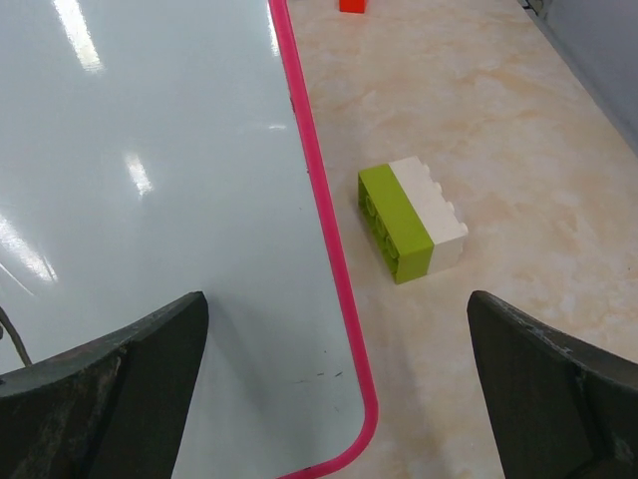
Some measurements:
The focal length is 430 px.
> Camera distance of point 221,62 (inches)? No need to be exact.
5
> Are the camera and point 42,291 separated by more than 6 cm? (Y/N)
Y
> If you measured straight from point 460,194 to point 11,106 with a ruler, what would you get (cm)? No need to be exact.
24
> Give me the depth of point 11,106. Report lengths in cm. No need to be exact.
13
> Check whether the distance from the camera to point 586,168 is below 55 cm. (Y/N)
Y
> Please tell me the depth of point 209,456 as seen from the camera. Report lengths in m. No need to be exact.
0.15
